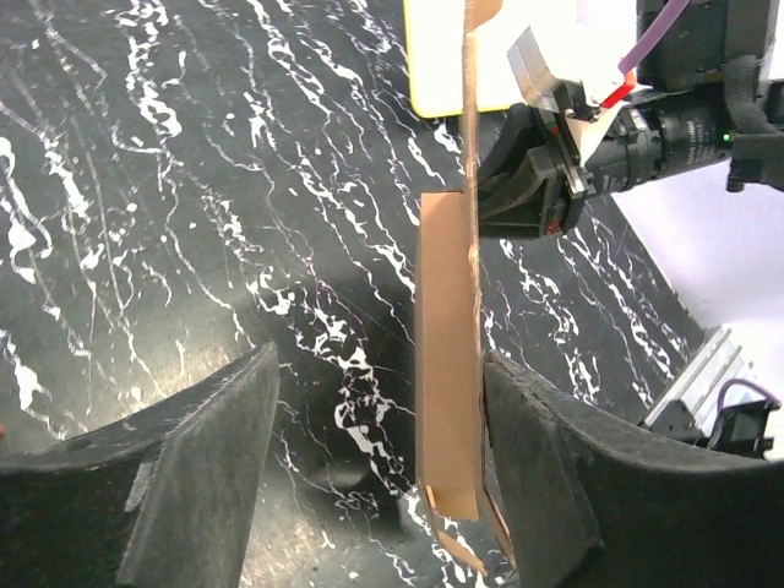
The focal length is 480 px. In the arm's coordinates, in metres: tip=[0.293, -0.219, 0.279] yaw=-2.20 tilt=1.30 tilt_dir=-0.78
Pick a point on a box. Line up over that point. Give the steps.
Box: at (446, 368)
Spot straight below the gripper: (221, 438)
Offset right in the image: about 0.025 m
Offset up in the image: about 0.000 m
Image right, in the arm's axes = (cos(yaw), sin(yaw)) = (cos(-2.20), sin(-2.20)) = (-0.589, -0.808)
Image up, in the arm's axes = (-sin(yaw), cos(yaw)) = (0.808, -0.589)
Move = offset right * image right + offset up * image up = 0.025 * (-0.589, -0.808) + 0.000 * (0.808, -0.589) = (-0.015, -0.020) m
New position = tip + move = (0.293, -0.219) + (-0.015, -0.020) = (0.278, -0.239) m
Distance to move = sqrt((-0.015)^2 + (-0.020)^2) = 0.025 m
Lined up before the move (within 0.02 m)? 0.025 >= 0.02, so no
